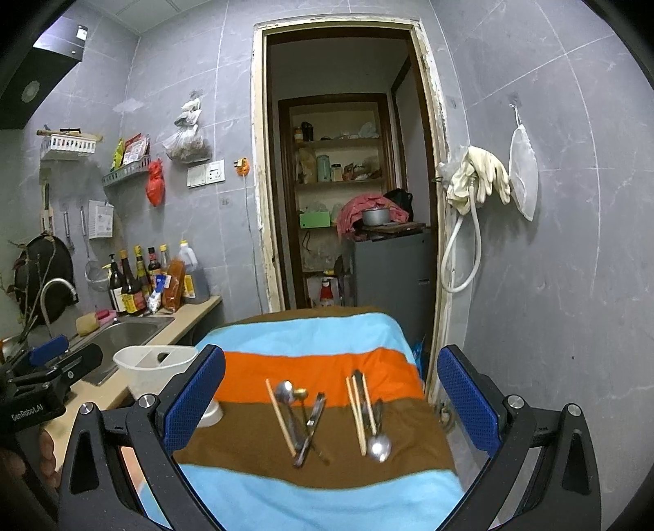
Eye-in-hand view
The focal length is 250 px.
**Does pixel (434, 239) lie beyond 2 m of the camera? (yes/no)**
no

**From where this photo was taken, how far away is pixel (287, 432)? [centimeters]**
Approximately 32.2 cm.

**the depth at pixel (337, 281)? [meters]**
I'd estimate 2.042 m.

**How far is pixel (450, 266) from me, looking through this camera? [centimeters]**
94.2 cm or so.

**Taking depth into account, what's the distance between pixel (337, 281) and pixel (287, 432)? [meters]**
About 1.735 m.

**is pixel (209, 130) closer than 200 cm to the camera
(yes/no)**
yes

